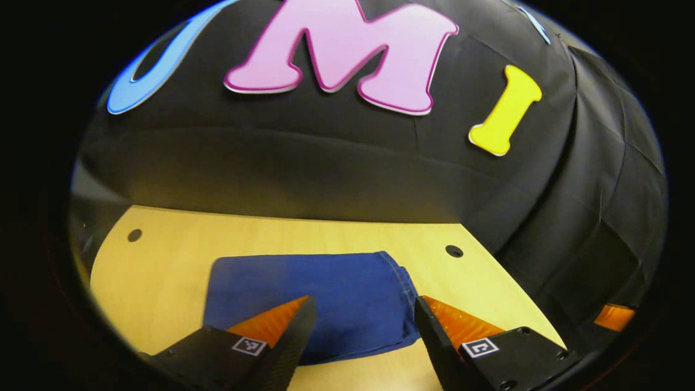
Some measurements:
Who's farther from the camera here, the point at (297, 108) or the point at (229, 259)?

The more distant is the point at (229, 259).

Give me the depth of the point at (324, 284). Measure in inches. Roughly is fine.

12 in from the camera.

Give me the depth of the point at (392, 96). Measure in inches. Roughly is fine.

About 11 in.

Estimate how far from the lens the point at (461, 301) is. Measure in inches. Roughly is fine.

I'd estimate 13 in.

